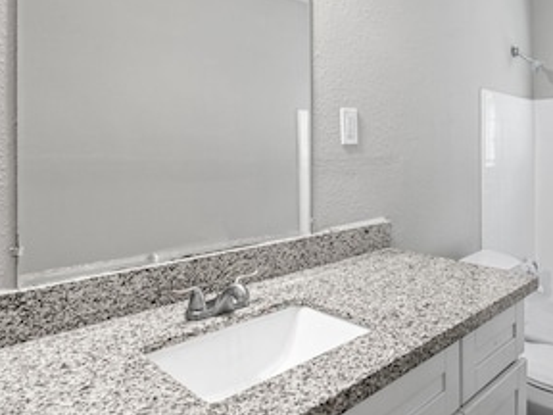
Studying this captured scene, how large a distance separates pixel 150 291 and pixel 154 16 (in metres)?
0.64

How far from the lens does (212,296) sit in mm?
1191

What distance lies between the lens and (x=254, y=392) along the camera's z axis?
0.75 metres

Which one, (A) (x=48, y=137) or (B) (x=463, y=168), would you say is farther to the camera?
(B) (x=463, y=168)

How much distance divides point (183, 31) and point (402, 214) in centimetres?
105

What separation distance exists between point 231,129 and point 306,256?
44 centimetres

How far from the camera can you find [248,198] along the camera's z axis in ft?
4.37

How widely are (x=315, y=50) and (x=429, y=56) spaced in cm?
67

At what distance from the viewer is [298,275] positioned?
4.51 feet

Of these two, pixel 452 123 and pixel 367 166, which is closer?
pixel 367 166

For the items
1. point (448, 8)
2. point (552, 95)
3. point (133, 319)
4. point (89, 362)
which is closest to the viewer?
point (89, 362)

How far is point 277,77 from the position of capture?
135 centimetres

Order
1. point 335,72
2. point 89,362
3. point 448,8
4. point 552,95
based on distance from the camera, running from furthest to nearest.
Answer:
1. point 552,95
2. point 448,8
3. point 335,72
4. point 89,362

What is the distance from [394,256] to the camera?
5.05ft

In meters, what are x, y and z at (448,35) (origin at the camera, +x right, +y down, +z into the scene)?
(0.79, -0.78, 1.92)

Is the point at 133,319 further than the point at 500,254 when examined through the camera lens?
No

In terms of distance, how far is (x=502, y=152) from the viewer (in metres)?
2.33

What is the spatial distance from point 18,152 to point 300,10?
84 centimetres

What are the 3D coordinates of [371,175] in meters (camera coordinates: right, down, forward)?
(0.36, -0.12, 1.64)

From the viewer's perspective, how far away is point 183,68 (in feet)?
3.87

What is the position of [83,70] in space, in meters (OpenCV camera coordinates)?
(-0.39, -0.30, 1.03)

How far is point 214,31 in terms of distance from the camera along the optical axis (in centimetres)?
122

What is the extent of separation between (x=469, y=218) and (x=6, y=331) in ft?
5.97
